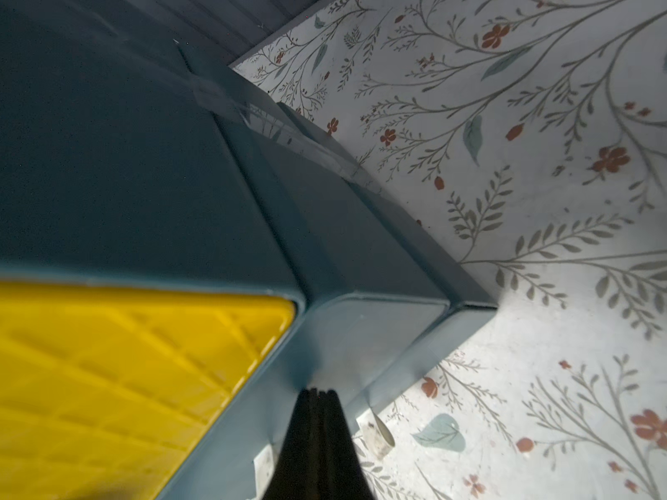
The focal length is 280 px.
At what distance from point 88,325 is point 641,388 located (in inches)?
7.68

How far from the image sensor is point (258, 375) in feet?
0.22

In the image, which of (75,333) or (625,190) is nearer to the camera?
(75,333)

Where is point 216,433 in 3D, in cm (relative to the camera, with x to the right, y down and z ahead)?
(-3.3, 4.8, 7.8)

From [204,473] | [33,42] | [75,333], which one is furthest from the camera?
[204,473]

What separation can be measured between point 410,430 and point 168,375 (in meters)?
0.19

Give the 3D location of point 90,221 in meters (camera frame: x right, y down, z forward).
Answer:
(-0.032, -0.003, 0.035)

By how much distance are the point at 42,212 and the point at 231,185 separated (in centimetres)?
3.8

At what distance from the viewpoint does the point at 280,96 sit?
0.36 metres

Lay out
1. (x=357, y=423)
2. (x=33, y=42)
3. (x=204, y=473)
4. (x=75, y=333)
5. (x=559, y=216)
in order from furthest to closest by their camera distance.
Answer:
(x=357, y=423) > (x=559, y=216) > (x=204, y=473) > (x=33, y=42) > (x=75, y=333)

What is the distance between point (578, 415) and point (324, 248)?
6.19 inches

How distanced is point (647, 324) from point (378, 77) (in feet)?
0.78

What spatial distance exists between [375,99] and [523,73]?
11.4cm

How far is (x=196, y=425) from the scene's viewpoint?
2.71 inches

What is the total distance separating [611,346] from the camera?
137mm

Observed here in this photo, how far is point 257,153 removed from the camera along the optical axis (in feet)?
0.30

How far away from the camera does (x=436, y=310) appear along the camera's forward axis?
4.13 inches

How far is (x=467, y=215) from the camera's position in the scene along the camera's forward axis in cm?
18.7

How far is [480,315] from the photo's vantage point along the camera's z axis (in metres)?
0.14

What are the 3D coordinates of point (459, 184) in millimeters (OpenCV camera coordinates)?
(85, -42, 194)

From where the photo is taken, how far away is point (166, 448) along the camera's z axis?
6.9 centimetres

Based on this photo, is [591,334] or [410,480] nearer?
[591,334]

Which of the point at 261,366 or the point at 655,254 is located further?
the point at 655,254
